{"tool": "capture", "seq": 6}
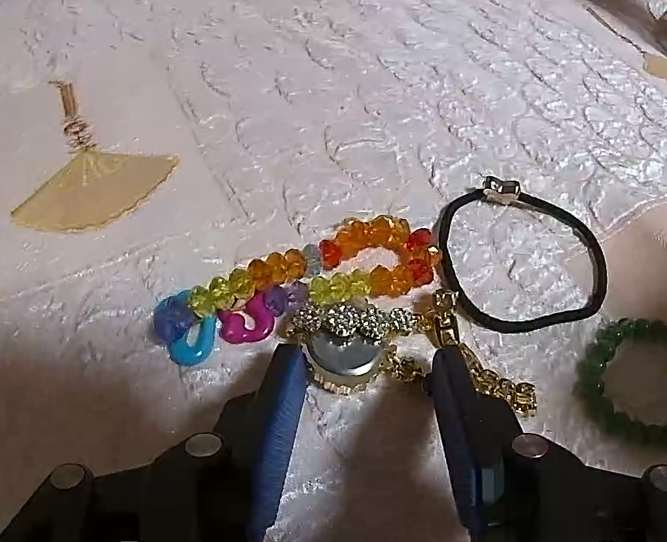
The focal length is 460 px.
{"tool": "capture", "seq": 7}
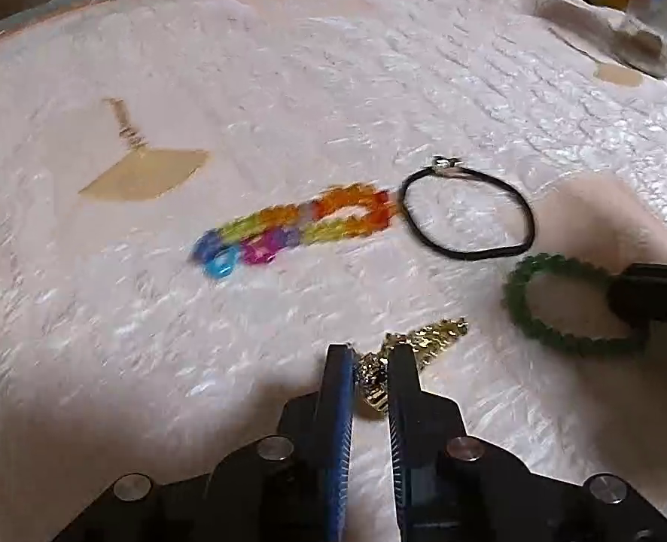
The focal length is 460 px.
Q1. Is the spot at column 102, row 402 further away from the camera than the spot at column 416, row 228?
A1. No.

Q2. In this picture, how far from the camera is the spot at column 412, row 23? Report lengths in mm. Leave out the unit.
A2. 349

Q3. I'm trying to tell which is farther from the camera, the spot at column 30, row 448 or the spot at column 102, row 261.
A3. spot at column 102, row 261

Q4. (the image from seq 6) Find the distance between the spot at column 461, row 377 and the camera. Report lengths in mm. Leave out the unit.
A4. 105

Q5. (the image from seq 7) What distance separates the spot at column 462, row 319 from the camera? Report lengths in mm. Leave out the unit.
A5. 180

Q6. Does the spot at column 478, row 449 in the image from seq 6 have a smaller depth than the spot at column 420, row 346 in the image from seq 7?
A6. Yes.

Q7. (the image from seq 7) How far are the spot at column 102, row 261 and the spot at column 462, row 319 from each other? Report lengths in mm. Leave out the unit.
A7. 160

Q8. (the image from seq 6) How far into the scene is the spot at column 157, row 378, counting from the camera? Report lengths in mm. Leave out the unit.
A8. 126

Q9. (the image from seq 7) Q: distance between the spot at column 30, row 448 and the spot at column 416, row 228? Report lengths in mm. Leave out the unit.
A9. 189

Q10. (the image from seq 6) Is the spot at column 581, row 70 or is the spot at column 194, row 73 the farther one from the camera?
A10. spot at column 581, row 70

